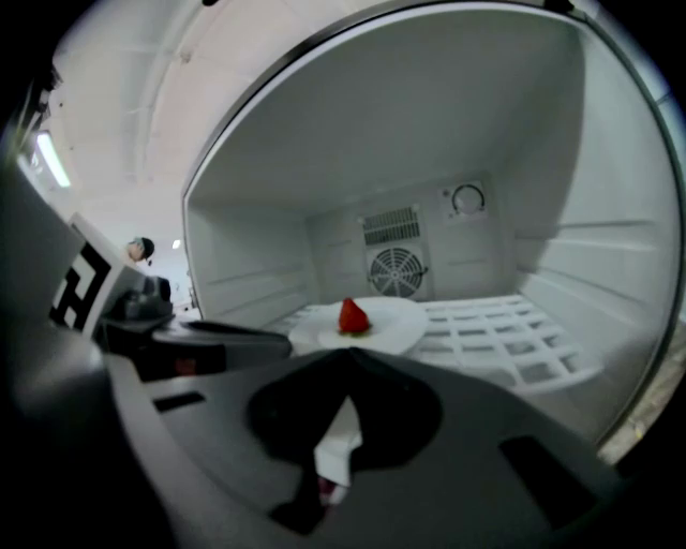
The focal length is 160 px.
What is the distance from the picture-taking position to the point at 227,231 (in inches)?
7.30

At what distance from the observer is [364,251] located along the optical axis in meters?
0.266

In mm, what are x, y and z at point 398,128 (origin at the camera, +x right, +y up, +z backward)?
(42, 114, -101)

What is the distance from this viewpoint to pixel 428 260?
222mm

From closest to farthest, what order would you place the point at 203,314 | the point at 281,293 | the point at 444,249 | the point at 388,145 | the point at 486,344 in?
the point at 486,344 < the point at 388,145 < the point at 203,314 < the point at 444,249 < the point at 281,293

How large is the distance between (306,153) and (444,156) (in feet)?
0.476

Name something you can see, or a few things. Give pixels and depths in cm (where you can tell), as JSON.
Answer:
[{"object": "plate", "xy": [392, 321]}, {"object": "fan grille", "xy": [397, 270], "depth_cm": 23.8}]

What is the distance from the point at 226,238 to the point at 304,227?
15.5cm

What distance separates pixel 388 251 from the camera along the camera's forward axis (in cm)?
24.3

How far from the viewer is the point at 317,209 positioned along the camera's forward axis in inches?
10.85

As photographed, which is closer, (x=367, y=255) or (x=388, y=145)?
(x=388, y=145)

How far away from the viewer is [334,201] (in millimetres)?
248

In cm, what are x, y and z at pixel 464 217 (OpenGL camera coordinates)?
(16.5, 7.5, -18.9)

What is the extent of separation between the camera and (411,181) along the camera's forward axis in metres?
0.204

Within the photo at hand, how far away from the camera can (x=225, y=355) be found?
0.078 metres

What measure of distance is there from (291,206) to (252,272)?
0.120 meters

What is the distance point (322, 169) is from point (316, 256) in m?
0.181

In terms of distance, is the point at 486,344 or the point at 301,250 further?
the point at 301,250
